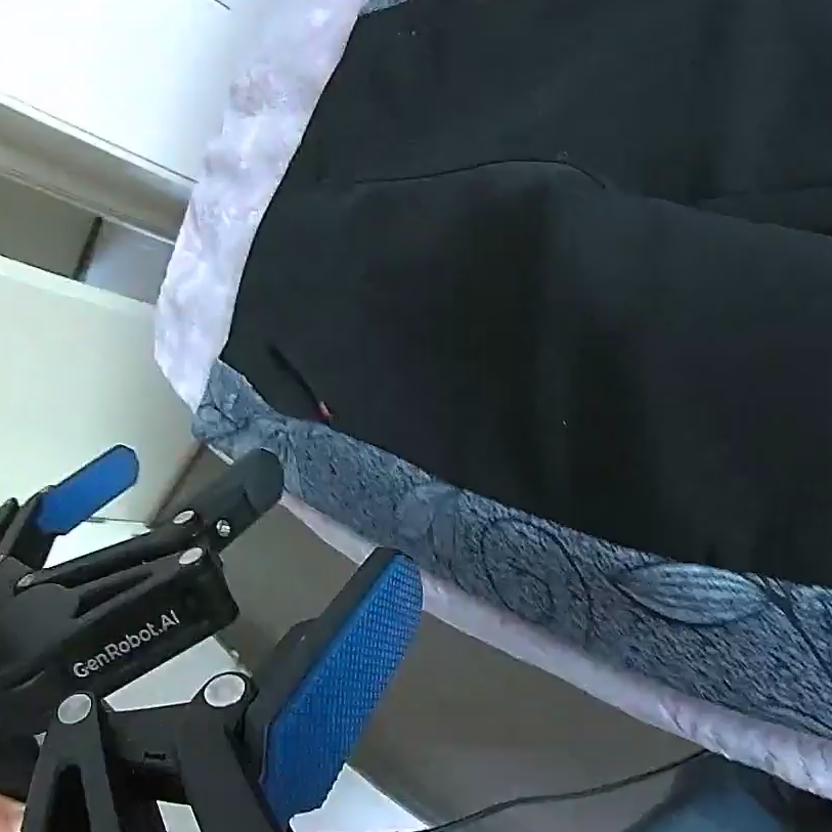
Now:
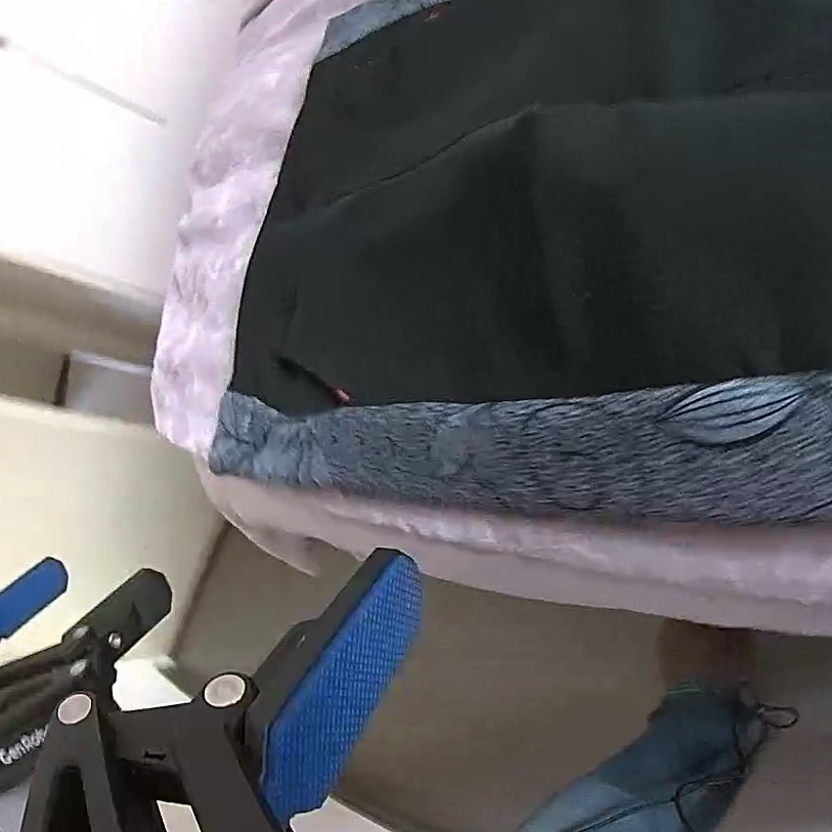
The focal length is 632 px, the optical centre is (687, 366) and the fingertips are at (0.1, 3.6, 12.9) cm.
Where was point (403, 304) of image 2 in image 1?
[388, 342]
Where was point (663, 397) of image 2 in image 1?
[622, 558]
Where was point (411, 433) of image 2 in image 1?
[380, 486]
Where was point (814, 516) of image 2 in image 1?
[747, 708]
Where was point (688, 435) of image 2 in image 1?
[640, 600]
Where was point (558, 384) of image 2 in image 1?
[525, 498]
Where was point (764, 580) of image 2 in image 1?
[695, 732]
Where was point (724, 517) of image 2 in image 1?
[661, 678]
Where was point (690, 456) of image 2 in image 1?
[639, 618]
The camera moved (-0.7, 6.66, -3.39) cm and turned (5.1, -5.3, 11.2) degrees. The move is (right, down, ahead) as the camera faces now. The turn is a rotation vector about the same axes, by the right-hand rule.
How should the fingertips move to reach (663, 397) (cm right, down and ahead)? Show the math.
In image 1: (622, 558)
Lens distortion: small
With the camera's turn undone = (622, 558) rotated by (-5.1, 5.3, -11.2) degrees = (724, 624)
Parallax in y = 624 - 397 = 227 px
Pixels from centre = 624 - 366 = 258 px
Depth = (focal length × move down - pixels from centre × move ahead) / parallax = (632 × 6.66 - 258 × (-3.39)) / 227 = (4209.12 - (-874.62)) / 227 = 5083.74 / 227 = 22.4 cm
Right of the camera = (x - centre x) × depth / focal length = (663 - 687) × 22.4 / 632 = -0.9 cm
Down from the camera = (y - centre y) × depth / focal length = (397 - 366) × 22.4 / 632 = 1.1 cm
Offset = (right, down, depth) - fingertips = (-0.9, 1.1, 22.4) - (0.1, 3.6, 12.9) = (-1.0, -2.5, 9.5) cm
Between the fingers? no
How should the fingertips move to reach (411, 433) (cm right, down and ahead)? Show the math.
In image 1: (380, 486)
Lens distortion: too large to triangulate
Estimated depth ≈ 27.4 cm
Right of the camera ≈ -12.9 cm
Down from the camera ≈ 3.1 cm
Offset = (right, down, depth) - fingertips = (-12.9, 3.1, 27.4) - (0.1, 3.6, 12.9) = (-13.0, -0.5, 14.5) cm
Between the fingers? no
